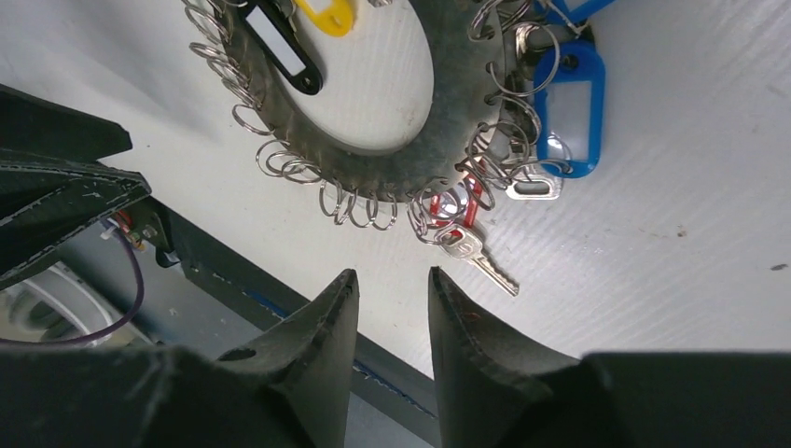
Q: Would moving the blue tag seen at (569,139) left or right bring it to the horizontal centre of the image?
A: Left.
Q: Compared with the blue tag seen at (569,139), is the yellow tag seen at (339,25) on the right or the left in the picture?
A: Left.
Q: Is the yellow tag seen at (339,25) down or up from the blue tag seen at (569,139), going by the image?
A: Up.
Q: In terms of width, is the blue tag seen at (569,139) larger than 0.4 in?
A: Yes.
